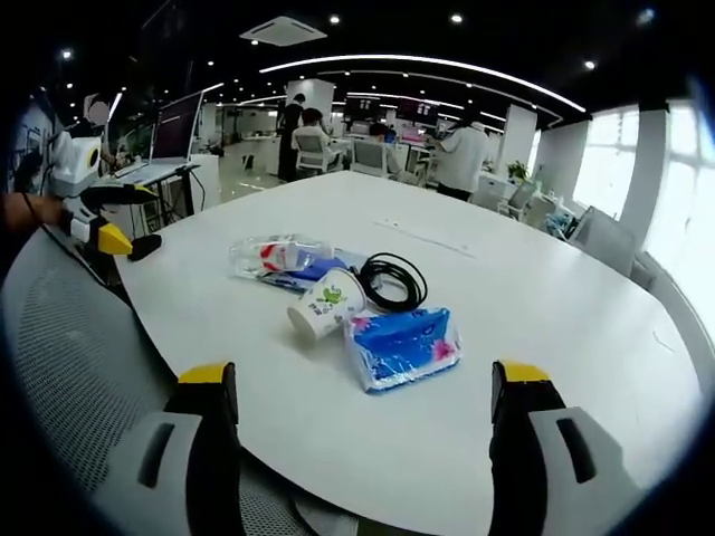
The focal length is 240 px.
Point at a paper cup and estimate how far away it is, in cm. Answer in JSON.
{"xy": [336, 298], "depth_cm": 27.5}
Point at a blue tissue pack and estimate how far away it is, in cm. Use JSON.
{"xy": [398, 348], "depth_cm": 26.2}
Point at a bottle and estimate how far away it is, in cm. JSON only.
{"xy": [257, 256], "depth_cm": 35.5}
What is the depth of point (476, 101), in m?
4.44
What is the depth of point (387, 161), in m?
2.29
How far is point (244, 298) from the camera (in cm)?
32.3
